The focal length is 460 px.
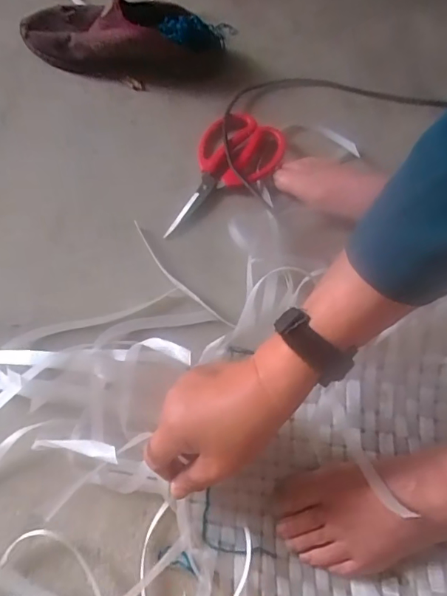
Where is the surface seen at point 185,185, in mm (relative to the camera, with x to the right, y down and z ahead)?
(-43, -128, 513)

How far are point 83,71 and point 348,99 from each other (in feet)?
1.13

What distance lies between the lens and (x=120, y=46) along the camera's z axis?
532mm

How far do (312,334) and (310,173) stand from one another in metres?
0.27

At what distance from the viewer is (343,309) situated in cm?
30.6

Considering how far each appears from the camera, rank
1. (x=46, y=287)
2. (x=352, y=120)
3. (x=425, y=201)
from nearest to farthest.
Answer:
(x=425, y=201)
(x=46, y=287)
(x=352, y=120)

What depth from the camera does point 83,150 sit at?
1.693 feet

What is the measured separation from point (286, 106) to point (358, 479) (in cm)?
44.2

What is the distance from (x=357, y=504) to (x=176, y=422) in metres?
0.17

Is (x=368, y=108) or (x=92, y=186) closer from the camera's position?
(x=92, y=186)

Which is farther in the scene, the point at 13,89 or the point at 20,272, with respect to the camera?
the point at 13,89

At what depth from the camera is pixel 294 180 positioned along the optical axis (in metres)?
0.52

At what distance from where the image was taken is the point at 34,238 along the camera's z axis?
1.521 ft

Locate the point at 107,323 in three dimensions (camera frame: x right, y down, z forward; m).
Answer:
(-0.112, 0.023, 0.440)

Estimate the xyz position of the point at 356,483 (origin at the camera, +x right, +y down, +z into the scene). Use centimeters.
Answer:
(10.8, 15.1, 39.5)

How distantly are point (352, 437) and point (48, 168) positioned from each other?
0.42 meters

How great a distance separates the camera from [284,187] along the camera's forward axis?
1.708ft

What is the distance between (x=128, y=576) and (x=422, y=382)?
1.040ft

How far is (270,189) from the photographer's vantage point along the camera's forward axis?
52.1 centimetres

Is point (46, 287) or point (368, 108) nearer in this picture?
point (46, 287)

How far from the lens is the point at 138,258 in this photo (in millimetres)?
471

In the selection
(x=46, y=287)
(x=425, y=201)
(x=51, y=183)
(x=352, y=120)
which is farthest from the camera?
(x=352, y=120)

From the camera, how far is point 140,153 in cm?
52.6
